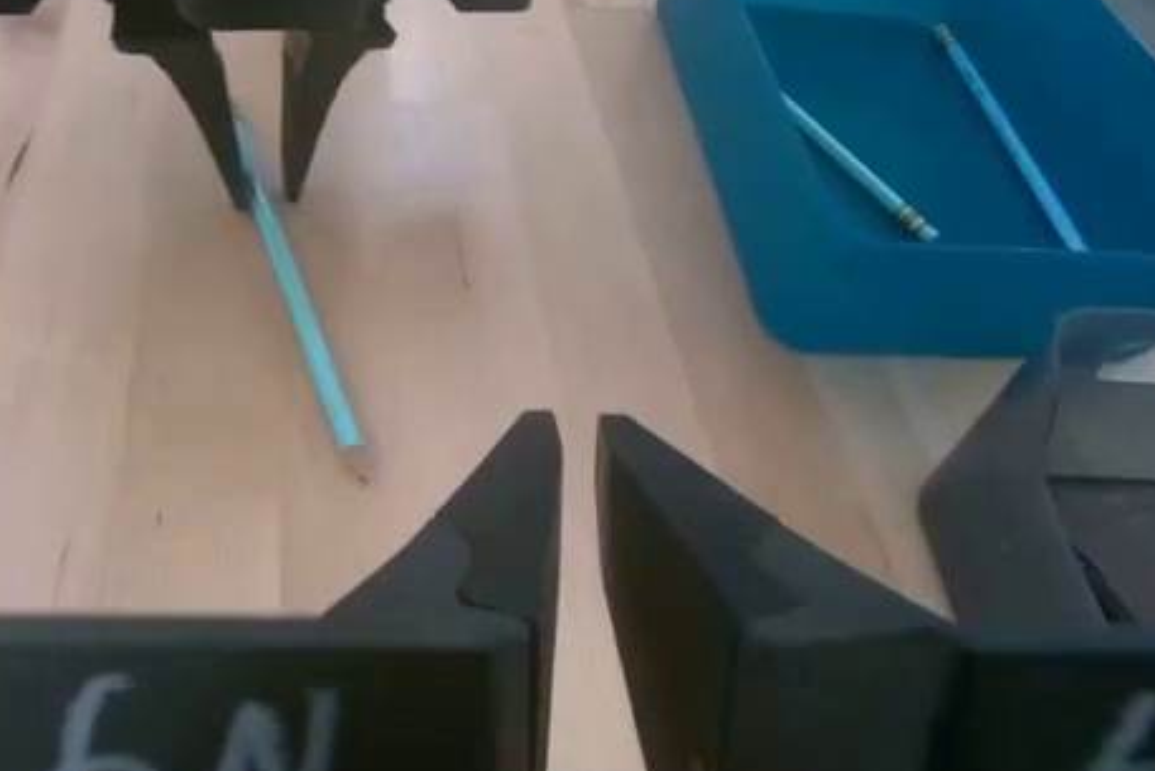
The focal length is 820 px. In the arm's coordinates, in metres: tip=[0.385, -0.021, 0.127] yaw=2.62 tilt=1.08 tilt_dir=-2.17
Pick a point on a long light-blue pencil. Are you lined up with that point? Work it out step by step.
Long light-blue pencil: pixel (302, 309)
Spot straight below the gripper: (465, 736)
Gap right in the picture ≈ -0.060 m
Gap up in the picture ≈ 0.131 m
Picture right, in the arm's axes = (cos(yaw), sin(yaw)) = (cos(2.62), sin(2.62)) = (-0.867, 0.498)
Picture up, in the arm's axes = (-sin(yaw), cos(yaw)) = (-0.498, -0.867)
Move = gap right × picture right + gap up × picture up = -0.060 × (-0.867, 0.498) + 0.131 × (-0.498, -0.867) = (-0.013, -0.143) m
Target = tip + move = (0.385, -0.021) + (-0.013, -0.143) = (0.372, -0.164) m
Length of the move = √((-0.013)² + (-0.143)²) = 0.144 m
Lined up (within 0.02 m)? 0.144 ≥ 0.02, so no
